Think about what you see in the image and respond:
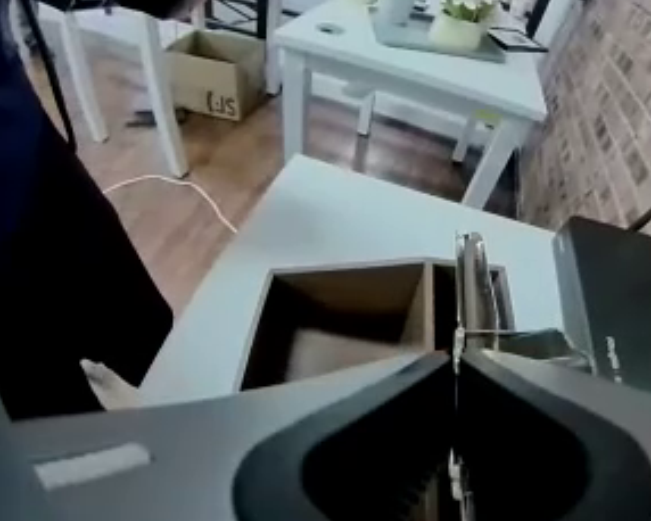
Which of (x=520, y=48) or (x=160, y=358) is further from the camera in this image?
(x=520, y=48)

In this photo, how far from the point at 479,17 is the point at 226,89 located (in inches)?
49.65

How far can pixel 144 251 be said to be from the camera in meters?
1.257

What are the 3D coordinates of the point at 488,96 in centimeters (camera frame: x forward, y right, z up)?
(55.3, 29.7, 31.4)

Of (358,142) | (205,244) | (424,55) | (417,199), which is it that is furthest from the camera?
(358,142)

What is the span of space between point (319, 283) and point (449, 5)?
0.674 m

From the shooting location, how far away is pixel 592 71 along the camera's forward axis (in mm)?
750

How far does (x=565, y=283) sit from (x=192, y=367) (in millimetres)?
358

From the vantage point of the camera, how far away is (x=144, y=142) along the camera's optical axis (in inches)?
61.12

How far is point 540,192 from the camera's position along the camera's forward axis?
1036mm

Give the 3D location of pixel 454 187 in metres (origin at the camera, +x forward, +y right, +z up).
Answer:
(1.455, 0.568, 0.323)

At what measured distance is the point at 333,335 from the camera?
29.9 centimetres

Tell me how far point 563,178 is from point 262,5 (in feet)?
5.506

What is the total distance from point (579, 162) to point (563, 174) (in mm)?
101

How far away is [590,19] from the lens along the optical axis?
2.615 feet

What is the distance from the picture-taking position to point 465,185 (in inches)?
57.70

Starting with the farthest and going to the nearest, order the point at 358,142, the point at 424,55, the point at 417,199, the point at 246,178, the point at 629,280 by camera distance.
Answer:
the point at 358,142
the point at 246,178
the point at 424,55
the point at 417,199
the point at 629,280

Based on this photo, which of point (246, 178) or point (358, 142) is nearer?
point (246, 178)

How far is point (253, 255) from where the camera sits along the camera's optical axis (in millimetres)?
352

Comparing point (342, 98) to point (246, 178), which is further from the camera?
point (342, 98)

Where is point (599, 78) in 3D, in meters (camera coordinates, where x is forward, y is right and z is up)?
(0.693, 0.785, 0.533)

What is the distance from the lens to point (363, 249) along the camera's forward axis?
356 mm

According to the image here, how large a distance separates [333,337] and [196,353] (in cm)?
11.3
